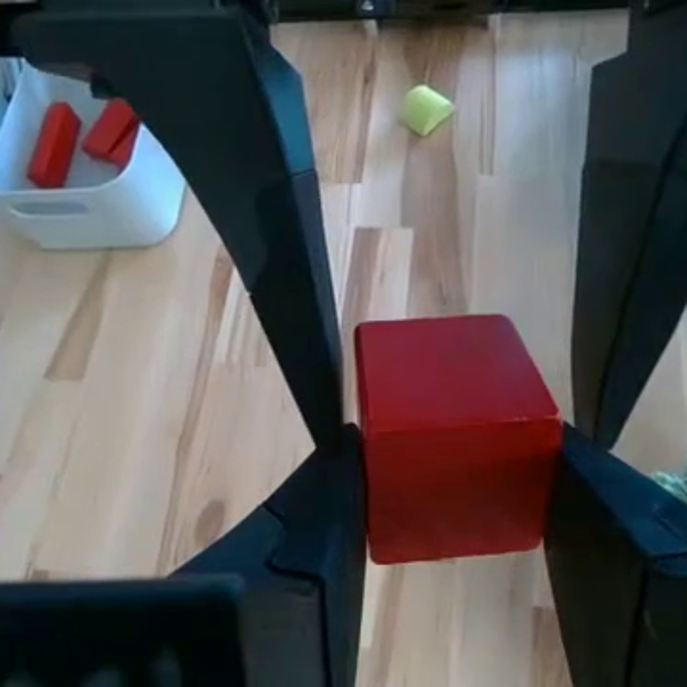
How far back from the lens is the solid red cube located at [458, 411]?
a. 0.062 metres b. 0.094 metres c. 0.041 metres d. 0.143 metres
b. 0.094 metres
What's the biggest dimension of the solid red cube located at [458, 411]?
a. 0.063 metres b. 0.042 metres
b. 0.042 metres
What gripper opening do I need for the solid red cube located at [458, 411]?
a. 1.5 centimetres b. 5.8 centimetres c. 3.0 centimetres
c. 3.0 centimetres
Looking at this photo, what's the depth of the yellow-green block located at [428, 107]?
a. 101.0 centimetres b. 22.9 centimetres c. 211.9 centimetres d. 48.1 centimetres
d. 48.1 centimetres
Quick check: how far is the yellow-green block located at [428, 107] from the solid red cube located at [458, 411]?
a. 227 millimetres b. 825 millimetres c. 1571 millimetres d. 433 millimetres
d. 433 millimetres
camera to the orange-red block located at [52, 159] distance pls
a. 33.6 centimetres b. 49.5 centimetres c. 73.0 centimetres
b. 49.5 centimetres
